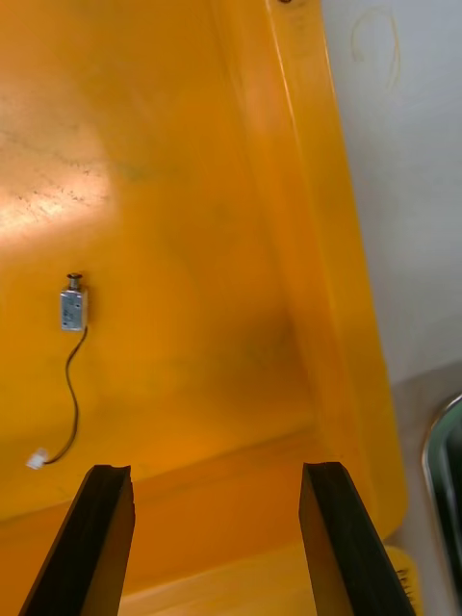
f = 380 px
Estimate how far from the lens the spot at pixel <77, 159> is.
17.2 cm
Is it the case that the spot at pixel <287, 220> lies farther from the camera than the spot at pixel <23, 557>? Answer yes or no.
no
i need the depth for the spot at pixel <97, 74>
16.3 cm
